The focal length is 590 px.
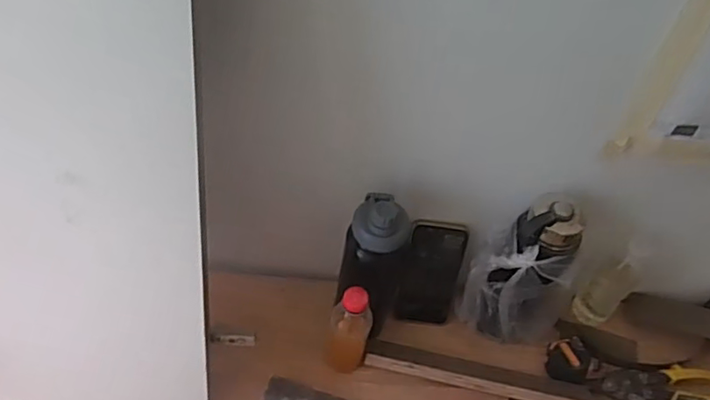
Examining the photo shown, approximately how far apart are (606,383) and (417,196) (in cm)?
37.7

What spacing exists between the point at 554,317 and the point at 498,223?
0.587 feet

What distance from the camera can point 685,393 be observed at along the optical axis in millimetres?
816

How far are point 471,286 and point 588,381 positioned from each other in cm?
21.7

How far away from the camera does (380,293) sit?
0.79 m

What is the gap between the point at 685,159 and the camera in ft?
2.21

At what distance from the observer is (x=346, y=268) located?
2.518 feet

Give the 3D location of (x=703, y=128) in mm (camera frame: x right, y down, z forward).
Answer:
(378, -77, 644)

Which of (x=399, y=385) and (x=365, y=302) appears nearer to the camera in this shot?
(x=365, y=302)

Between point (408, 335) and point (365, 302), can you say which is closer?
point (365, 302)

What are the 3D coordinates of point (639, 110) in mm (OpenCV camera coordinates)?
(307, -97, 641)

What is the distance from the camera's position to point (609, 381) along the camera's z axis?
0.84 meters

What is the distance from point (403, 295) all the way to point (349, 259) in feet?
0.49

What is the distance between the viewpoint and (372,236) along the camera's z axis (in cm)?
68.5

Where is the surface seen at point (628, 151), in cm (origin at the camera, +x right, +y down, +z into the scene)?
(31.6, -5.6, 68.8)

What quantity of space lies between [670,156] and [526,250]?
0.19 m

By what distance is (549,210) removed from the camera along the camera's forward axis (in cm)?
70.4

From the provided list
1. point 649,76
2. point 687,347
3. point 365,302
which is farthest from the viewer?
point 687,347

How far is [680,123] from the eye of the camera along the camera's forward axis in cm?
63.9

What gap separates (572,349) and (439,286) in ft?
0.68

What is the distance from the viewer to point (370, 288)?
2.523 ft

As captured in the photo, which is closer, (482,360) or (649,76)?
(649,76)

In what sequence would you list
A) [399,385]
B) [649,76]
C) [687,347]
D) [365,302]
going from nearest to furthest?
[649,76], [365,302], [399,385], [687,347]
